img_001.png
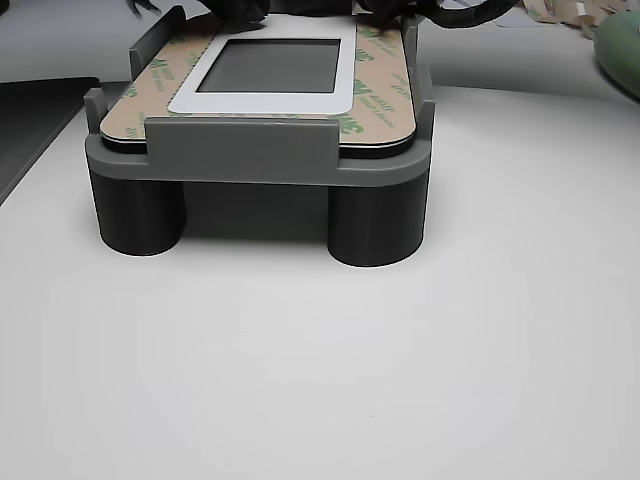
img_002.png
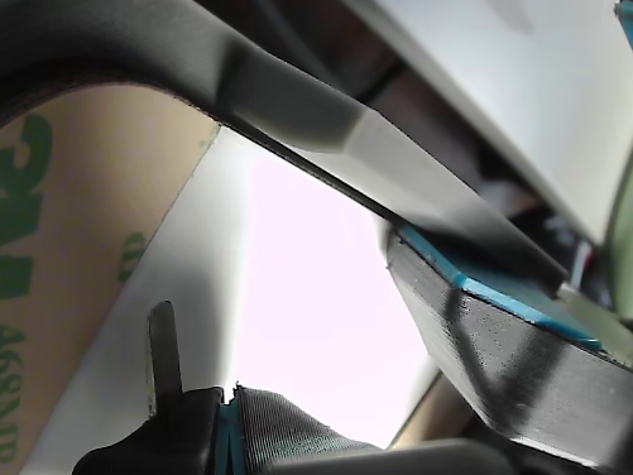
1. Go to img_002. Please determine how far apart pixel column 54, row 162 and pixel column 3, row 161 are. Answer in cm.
0.7 cm
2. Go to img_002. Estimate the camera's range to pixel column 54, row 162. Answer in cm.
9.2 cm
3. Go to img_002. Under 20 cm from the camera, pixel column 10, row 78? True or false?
true
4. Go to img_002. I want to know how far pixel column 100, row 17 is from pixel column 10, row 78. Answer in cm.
1.3 cm
